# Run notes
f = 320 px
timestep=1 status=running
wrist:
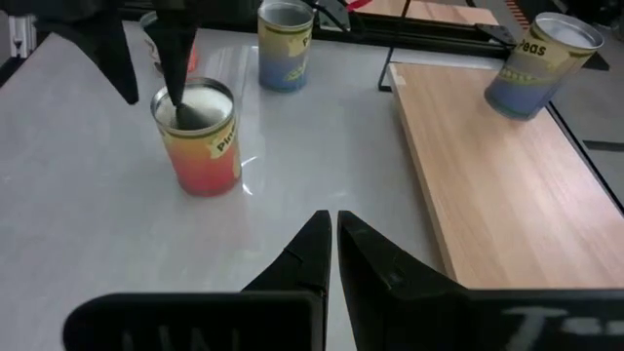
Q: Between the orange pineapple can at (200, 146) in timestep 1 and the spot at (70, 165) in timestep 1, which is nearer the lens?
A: orange pineapple can at (200, 146) in timestep 1
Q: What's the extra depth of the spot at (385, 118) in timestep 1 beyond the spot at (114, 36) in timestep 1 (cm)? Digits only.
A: 18.5
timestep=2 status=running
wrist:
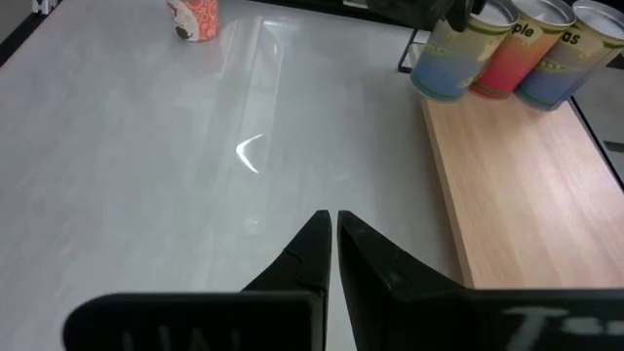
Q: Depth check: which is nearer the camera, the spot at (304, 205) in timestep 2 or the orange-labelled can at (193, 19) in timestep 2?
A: spot at (304, 205) in timestep 2
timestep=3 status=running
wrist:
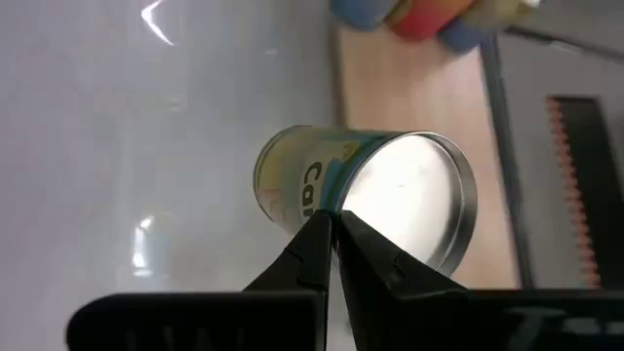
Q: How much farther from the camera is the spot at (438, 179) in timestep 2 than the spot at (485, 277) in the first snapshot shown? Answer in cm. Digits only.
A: 9.9
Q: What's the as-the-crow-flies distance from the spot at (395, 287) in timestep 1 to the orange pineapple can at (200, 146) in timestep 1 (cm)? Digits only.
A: 23.6
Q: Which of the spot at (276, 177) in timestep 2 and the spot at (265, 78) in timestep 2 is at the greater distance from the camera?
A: spot at (265, 78) in timestep 2
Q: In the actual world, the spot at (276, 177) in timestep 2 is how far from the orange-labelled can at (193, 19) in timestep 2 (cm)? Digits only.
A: 24.3
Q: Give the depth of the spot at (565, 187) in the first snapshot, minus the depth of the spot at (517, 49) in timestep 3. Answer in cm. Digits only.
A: -138.0
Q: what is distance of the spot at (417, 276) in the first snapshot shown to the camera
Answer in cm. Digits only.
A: 6.5
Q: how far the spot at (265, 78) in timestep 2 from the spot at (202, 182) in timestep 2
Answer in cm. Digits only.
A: 17.1
